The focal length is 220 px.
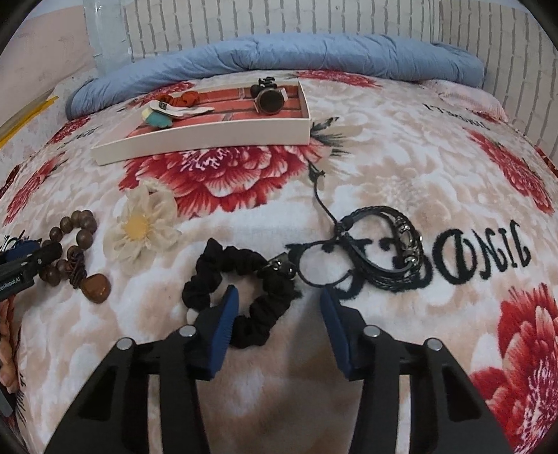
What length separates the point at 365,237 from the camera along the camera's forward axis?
6.18 inches

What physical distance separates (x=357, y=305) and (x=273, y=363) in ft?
0.192

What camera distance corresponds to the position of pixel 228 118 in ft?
1.032

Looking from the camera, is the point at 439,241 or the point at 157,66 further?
the point at 157,66

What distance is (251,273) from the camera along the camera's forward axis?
135 mm

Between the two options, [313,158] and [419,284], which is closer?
[419,284]

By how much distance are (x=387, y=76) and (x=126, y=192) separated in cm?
88.3

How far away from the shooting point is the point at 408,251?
0.445 feet

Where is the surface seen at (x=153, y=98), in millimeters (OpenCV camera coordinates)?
(-394, -406, 526)

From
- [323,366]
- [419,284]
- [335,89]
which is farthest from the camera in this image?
[335,89]

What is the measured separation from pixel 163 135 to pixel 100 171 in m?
0.134

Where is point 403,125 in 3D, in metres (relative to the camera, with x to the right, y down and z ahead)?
(0.202, -0.167, 0.292)

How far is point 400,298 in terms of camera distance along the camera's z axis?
0.119 metres

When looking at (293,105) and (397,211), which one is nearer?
(397,211)

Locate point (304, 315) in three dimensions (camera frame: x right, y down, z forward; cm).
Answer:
(1.4, 4.9, 11.6)

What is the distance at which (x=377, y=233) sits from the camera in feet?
0.521

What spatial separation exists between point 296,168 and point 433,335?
19.2 cm

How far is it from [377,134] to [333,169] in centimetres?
11.8

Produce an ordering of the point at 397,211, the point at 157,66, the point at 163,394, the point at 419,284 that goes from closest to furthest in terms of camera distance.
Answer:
the point at 163,394 < the point at 419,284 < the point at 397,211 < the point at 157,66

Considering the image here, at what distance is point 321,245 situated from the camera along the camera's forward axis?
15.2cm

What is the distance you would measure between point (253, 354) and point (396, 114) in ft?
1.356

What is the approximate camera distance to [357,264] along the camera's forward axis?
0.446 feet

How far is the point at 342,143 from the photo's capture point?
0.836 feet
